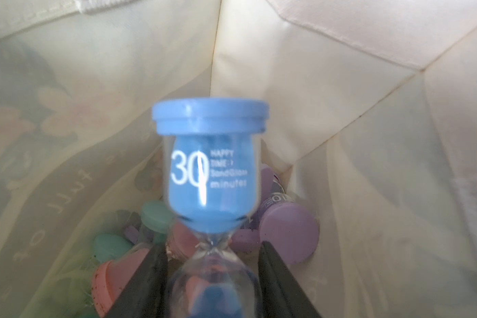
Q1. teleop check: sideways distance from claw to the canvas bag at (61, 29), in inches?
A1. Left: 2.5 in

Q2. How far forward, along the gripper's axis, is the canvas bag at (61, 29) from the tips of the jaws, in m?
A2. 0.038 m

